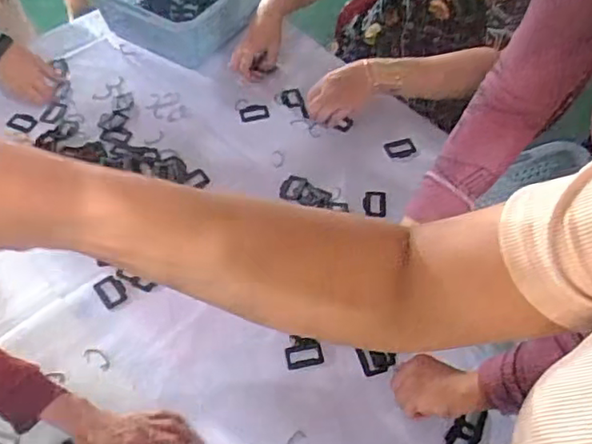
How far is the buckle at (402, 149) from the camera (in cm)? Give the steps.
Opposite edges: (386, 153), (415, 145)
Real size ≈ 5.3 cm
Apparent size = √((415 - 386)² + (153 - 145)²) = 30 px
Focal length ≈ 590 px
Distance = focal length · real size / apparent size = 590 · 5.3 / 30 = 104.2 cm
